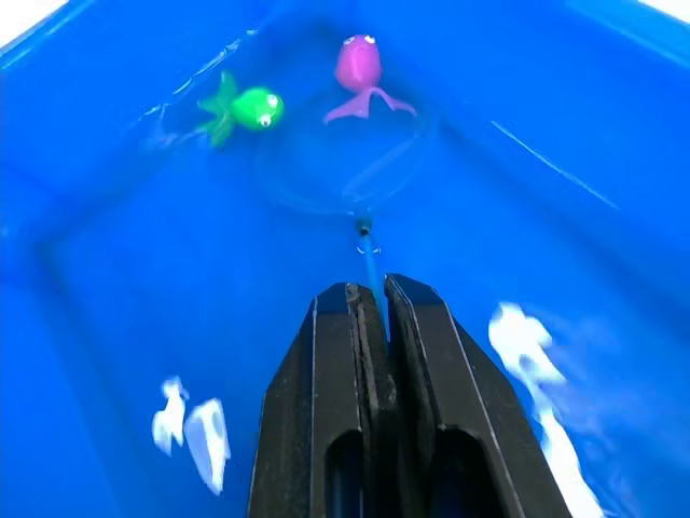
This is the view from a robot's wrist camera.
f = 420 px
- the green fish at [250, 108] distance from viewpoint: 172 millimetres
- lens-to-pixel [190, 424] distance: 129 millimetres
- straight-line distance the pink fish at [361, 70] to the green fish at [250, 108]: 50 millimetres
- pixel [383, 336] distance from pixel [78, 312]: 140 millimetres
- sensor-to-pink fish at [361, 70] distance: 178 millimetres
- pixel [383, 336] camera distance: 75 millimetres
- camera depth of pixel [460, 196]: 142 millimetres
